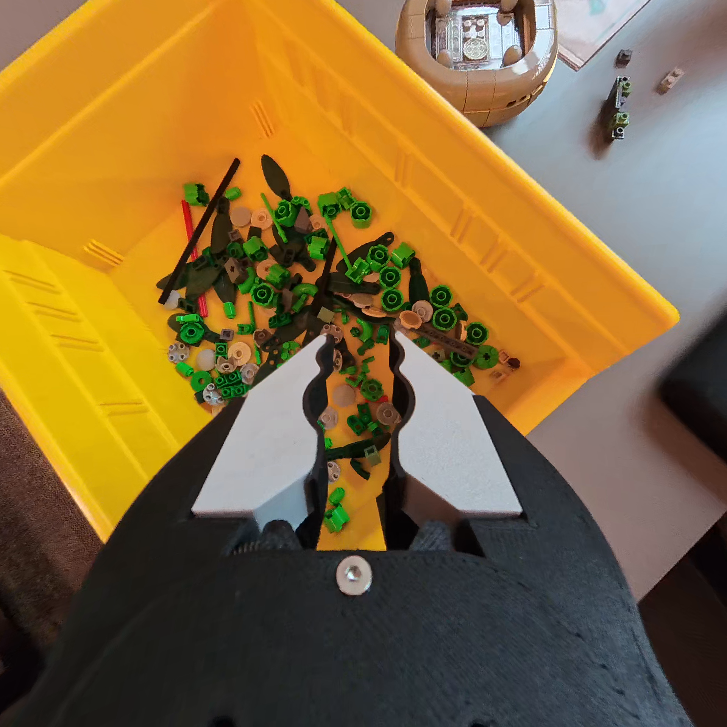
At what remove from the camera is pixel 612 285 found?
0.387ft

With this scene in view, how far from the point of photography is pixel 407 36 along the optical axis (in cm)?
18.6

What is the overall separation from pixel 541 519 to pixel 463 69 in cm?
25.0

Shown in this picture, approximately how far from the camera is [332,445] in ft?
0.685

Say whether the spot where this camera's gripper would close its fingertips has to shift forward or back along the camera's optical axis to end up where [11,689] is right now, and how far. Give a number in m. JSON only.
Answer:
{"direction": "forward", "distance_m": 0.670}

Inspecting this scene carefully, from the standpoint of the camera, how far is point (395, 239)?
22.2cm

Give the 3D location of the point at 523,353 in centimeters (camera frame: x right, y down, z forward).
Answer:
(10.1, -0.6, 19.3)

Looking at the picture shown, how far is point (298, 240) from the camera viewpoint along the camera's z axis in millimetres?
224

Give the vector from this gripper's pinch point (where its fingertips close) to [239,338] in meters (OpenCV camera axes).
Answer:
(-0.091, -0.004, 0.072)

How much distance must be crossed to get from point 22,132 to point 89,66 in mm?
49

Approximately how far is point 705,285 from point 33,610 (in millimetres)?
1630

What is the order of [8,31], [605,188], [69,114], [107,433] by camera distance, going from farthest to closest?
[8,31]
[605,188]
[69,114]
[107,433]

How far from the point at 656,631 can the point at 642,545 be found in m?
0.171

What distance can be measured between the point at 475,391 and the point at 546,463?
0.138 metres

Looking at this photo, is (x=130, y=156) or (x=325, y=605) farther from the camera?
(x=130, y=156)

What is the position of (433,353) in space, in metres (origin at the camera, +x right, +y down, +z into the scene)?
(0.048, -0.007, 0.208)

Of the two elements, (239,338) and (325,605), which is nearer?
(325,605)

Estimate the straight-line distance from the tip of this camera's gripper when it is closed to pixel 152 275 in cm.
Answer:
18.9

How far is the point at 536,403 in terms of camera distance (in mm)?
159

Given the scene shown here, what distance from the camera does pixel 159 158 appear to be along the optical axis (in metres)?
0.206

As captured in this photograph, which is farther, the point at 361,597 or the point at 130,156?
the point at 130,156

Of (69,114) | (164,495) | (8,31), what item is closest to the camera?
(164,495)

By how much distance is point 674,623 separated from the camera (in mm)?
270

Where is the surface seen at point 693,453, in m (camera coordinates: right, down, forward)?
(0.212, 0.058, 0.196)

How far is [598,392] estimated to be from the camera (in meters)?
0.205

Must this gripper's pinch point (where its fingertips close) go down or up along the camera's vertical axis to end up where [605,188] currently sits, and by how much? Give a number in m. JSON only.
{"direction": "up", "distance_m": 0.112}

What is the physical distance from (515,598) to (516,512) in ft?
0.061
